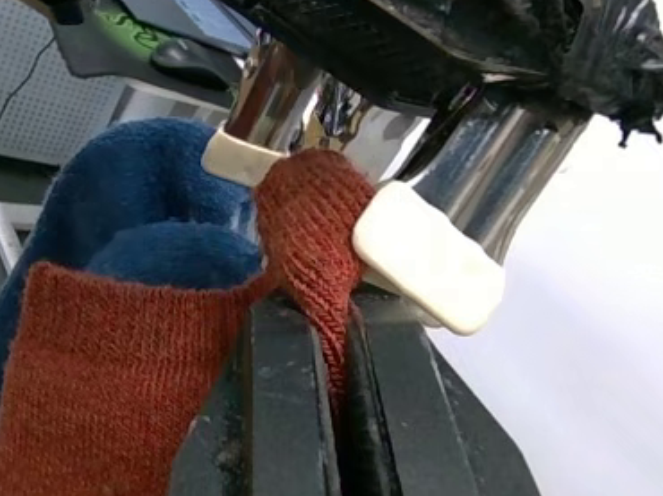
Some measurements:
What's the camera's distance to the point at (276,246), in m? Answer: 0.092 m
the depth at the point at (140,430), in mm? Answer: 96 mm
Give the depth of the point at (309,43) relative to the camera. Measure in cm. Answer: 8.8 cm
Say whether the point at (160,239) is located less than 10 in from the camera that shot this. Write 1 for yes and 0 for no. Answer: 1
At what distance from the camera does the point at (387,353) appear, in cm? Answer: 7.8 cm
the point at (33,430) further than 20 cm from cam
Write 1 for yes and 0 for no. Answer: 0
